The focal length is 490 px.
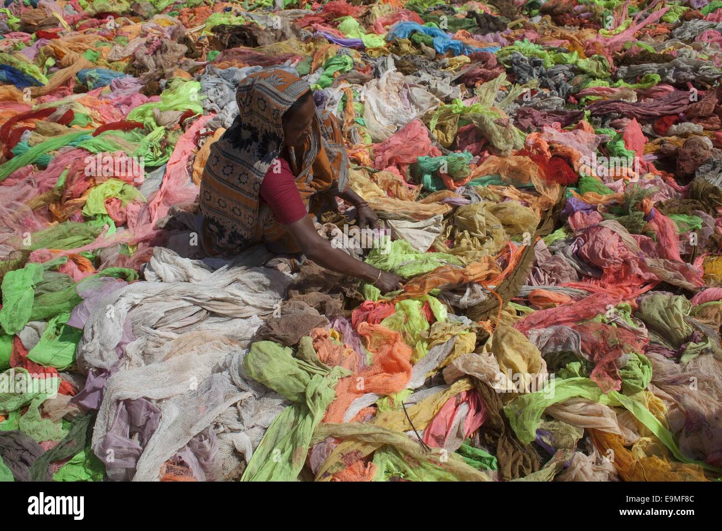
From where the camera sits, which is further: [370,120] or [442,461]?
[370,120]

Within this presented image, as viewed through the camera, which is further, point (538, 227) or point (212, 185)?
point (538, 227)

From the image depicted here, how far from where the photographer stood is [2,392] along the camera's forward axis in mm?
2619

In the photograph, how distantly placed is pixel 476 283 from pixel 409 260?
47 centimetres

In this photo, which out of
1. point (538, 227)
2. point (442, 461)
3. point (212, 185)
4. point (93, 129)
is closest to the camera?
point (442, 461)

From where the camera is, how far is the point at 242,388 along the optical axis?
256cm

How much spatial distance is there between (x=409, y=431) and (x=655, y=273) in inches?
76.5

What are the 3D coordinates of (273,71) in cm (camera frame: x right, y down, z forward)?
(-46, -101, 255)

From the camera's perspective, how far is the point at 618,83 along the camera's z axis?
16.5 feet

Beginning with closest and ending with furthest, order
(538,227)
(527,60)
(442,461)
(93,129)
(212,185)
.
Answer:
(442,461) → (212,185) → (538,227) → (93,129) → (527,60)

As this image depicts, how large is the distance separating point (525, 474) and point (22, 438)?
2508mm

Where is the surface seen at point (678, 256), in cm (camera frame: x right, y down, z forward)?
(213, -6, 328)

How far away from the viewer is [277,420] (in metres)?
2.51

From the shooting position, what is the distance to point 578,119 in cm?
465

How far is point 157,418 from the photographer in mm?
2439

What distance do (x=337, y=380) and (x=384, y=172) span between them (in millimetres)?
2035

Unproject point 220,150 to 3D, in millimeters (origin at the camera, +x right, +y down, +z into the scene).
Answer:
(-818, -670, 2844)

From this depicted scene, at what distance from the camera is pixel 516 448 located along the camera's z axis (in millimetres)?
2447

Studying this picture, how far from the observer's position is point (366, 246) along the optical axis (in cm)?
341

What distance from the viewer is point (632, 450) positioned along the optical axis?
7.97 feet

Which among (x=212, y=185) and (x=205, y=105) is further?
(x=205, y=105)

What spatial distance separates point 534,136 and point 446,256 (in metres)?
1.61

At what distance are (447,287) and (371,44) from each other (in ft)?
12.7
